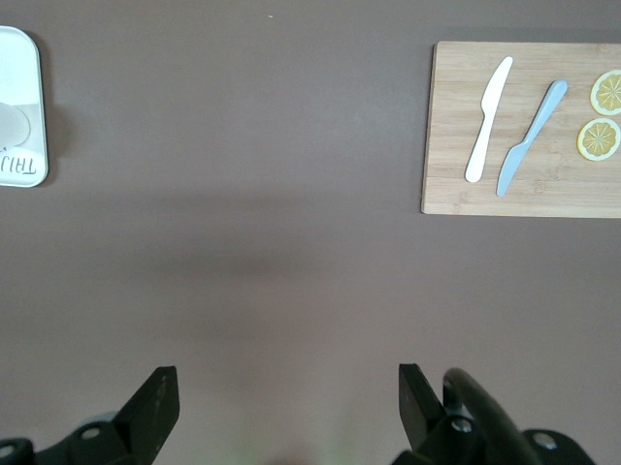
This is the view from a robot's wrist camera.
* **bamboo cutting board (x, y):** column 446, row 125
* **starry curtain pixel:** not found
